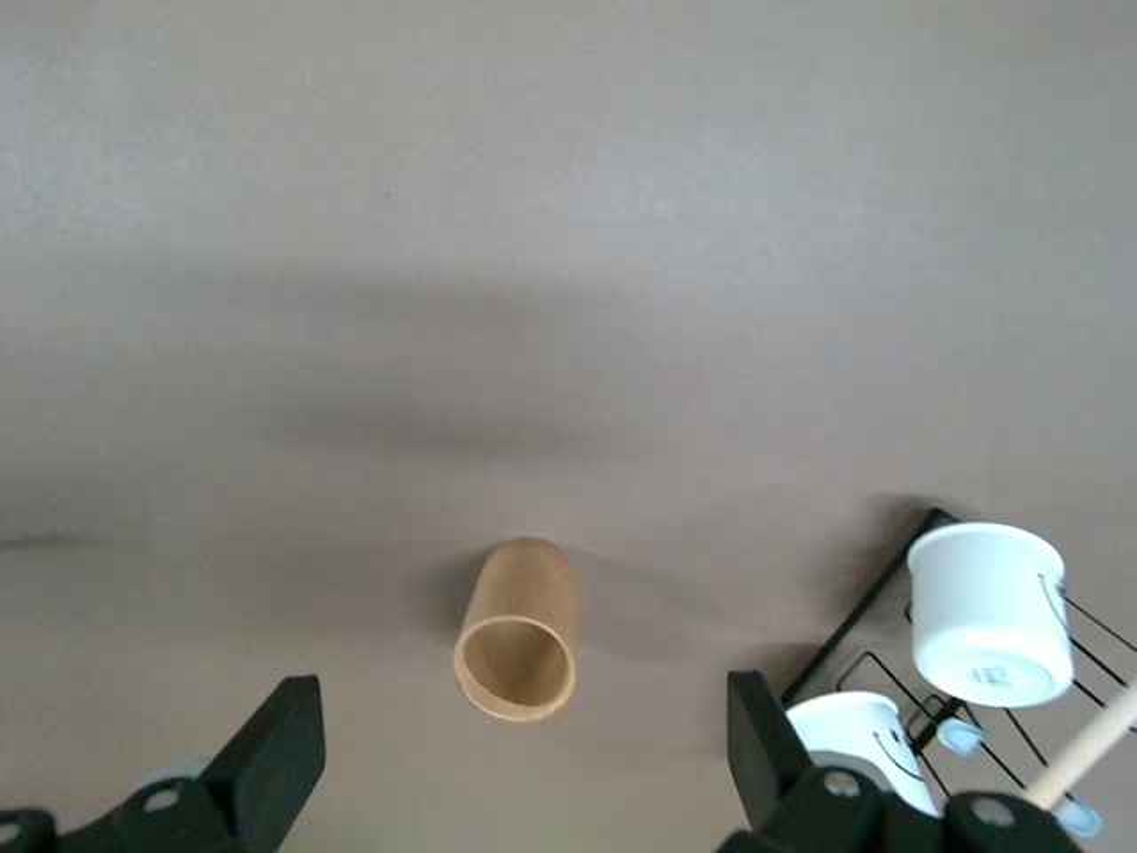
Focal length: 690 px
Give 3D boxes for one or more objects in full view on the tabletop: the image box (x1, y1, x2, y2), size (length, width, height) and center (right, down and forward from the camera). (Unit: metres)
wooden cup: [455, 537, 577, 721], [0.084, 0.078, 0.129], [-0.033, 0.142, 0.510] m

